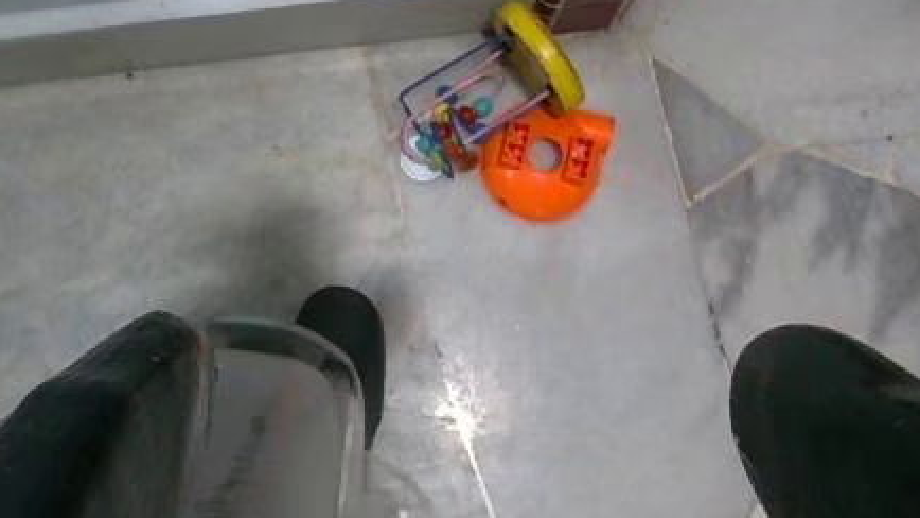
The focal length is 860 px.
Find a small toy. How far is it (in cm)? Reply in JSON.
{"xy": [543, 164], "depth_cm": 63.6}
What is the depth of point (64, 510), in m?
0.062
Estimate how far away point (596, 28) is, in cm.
65.8
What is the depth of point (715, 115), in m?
0.660
